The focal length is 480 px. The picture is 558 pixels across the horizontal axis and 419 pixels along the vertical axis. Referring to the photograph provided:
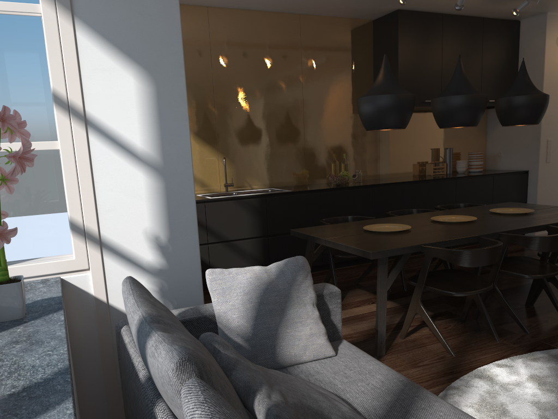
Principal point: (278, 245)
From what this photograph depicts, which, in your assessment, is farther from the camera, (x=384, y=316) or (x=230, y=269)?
(x=384, y=316)

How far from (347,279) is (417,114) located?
9.02ft

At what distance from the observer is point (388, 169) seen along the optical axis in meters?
6.24

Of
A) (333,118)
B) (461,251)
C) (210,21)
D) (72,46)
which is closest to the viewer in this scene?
(72,46)

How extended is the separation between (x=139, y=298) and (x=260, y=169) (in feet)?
13.4

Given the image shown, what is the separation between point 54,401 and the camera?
39.9 inches

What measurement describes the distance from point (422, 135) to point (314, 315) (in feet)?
16.4

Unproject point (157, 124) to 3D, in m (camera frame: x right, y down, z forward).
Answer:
(-0.55, -0.55, 2.18)

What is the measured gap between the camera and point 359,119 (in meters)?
5.93

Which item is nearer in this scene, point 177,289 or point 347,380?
point 347,380

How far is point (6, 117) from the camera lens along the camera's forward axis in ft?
4.87

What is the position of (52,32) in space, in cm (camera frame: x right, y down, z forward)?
(-91, -86, 194)

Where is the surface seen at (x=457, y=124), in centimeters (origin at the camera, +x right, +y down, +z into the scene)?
(135, -91, 364)

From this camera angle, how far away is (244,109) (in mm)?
5288

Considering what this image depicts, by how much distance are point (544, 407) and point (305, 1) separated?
433 cm

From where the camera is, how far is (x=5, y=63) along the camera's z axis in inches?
719

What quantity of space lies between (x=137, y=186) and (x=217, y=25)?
3488 mm

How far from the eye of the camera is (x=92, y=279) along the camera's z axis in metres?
2.15

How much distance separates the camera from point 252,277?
6.54ft

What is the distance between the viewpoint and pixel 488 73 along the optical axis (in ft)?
20.0

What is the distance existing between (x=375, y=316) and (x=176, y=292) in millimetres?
1913

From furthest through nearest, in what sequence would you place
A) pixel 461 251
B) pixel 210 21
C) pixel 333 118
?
1. pixel 333 118
2. pixel 210 21
3. pixel 461 251

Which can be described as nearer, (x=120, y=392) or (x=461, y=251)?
(x=120, y=392)
